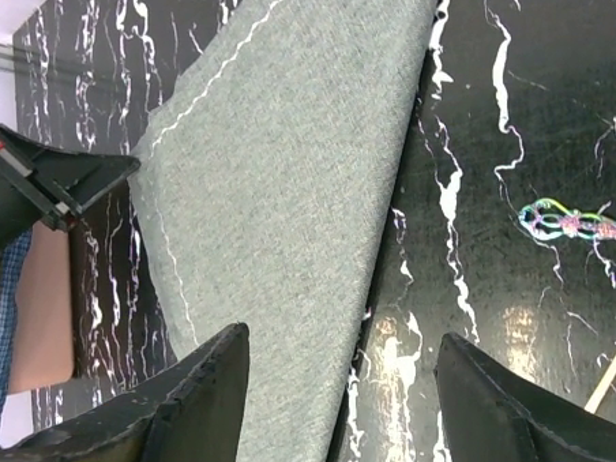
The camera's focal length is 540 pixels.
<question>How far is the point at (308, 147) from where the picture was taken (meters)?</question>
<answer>Close to 0.386 m.</answer>
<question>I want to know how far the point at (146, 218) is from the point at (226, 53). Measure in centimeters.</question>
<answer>roughly 18.5 cm</answer>
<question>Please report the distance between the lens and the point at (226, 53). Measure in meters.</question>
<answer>It's about 0.456 m away.</answer>
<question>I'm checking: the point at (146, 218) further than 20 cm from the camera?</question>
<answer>Yes.</answer>
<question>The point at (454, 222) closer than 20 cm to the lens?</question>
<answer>No.</answer>
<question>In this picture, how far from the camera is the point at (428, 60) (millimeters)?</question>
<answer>It's 320 mm away.</answer>
